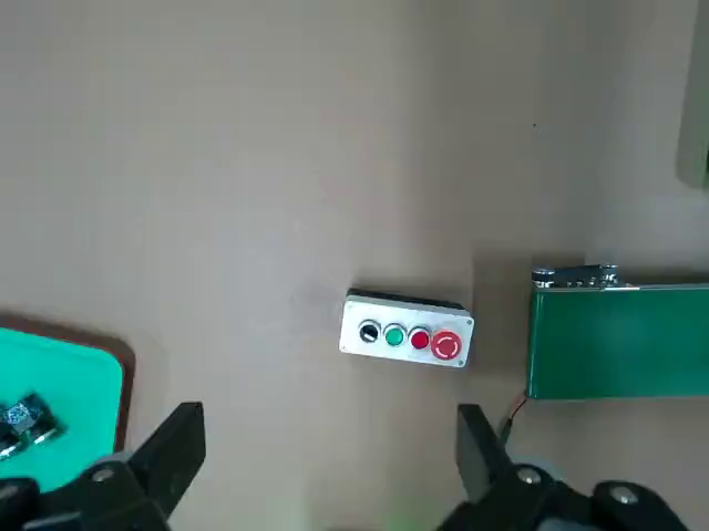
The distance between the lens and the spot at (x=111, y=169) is 0.587 metres.
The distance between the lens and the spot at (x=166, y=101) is 0.568 metres.
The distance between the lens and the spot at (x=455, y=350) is 0.545 metres.
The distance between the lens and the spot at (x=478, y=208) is 0.596 metres.
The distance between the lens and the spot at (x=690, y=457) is 0.675 metres.
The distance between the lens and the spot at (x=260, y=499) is 0.693 metres.
